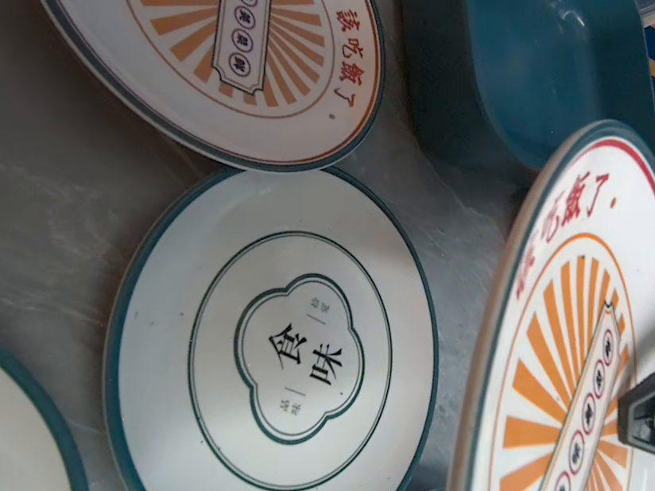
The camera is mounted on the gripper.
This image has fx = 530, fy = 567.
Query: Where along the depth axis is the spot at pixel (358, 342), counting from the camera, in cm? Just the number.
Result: 30.3
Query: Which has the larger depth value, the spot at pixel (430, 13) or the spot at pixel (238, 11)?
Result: spot at pixel (430, 13)
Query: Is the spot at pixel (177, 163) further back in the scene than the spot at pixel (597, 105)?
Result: No.
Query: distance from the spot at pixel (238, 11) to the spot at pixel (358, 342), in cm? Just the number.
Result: 17.2
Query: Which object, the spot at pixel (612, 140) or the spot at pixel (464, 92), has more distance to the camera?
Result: spot at pixel (464, 92)
